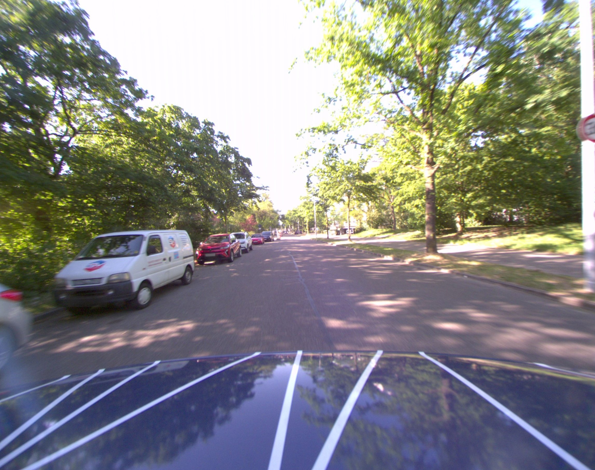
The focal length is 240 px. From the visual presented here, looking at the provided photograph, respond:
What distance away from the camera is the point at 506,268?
27.0ft

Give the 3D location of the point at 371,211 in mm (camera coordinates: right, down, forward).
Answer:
(11988, -3831, 38220)

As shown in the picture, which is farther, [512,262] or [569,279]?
[512,262]

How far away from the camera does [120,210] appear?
951cm

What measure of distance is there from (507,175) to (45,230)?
23.6 meters

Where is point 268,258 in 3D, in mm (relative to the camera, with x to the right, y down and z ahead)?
(-1812, 1421, 14629)

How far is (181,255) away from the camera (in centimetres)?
725

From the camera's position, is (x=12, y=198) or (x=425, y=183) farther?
(x=425, y=183)

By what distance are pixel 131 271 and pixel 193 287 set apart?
2.93 meters

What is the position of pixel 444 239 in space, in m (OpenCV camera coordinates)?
(12.03, 0.32, 19.25)

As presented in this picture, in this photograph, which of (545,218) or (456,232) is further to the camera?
(456,232)

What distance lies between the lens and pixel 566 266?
25.5ft

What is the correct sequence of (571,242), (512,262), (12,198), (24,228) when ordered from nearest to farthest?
(12,198)
(24,228)
(512,262)
(571,242)

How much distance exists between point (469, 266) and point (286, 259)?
842 cm

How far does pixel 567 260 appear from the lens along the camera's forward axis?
8763 millimetres

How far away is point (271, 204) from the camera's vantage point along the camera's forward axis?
210ft

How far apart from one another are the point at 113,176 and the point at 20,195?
255cm

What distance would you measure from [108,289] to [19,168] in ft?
17.8

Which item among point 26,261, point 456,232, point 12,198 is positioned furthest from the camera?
point 456,232

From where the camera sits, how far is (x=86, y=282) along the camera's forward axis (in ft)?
15.2

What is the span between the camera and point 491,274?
714 cm

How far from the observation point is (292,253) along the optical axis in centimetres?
1652

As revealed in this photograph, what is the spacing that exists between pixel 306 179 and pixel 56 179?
505 inches
